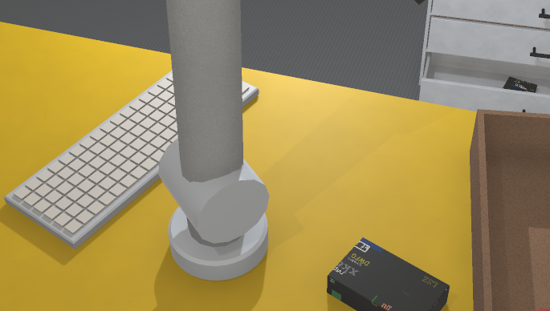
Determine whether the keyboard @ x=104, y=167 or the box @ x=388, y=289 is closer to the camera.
The box.
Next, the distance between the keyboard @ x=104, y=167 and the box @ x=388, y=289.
~409 mm
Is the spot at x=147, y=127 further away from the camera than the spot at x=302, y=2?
No.
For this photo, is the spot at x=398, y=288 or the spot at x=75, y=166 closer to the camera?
The spot at x=398, y=288 is closest.
